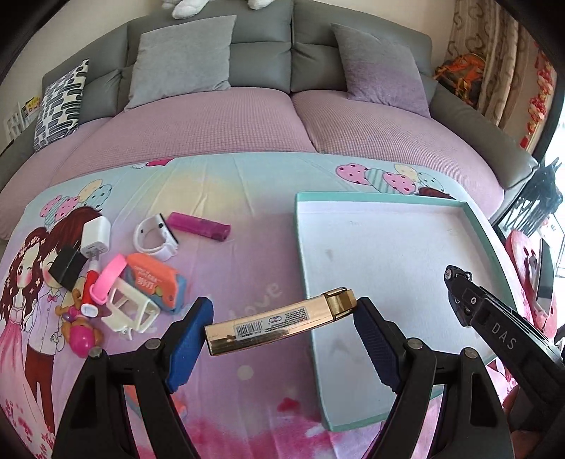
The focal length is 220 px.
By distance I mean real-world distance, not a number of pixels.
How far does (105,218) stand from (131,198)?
0.183 ft

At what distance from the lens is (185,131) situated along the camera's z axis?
1.287 ft

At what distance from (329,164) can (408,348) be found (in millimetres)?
317

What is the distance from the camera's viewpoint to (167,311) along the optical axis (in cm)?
18.3

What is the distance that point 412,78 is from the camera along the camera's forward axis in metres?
0.57

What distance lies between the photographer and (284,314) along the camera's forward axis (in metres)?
0.10

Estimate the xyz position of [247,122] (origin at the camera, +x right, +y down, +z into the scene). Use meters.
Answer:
(-0.076, -0.270, 0.429)

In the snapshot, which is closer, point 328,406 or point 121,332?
point 328,406

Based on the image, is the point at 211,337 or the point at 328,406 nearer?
the point at 211,337

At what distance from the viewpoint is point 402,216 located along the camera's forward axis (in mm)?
262

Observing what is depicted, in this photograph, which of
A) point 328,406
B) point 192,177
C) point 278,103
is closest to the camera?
point 328,406

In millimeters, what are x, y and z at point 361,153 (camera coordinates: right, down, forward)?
(175, -196, 421)

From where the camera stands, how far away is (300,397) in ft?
0.48

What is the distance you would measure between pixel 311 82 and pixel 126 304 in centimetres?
92.5

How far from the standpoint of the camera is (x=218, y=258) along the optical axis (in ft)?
0.72

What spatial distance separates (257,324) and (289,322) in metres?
0.01

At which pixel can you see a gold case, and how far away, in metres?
[279, 322], 0.099 metres

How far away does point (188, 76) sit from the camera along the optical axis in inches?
20.54
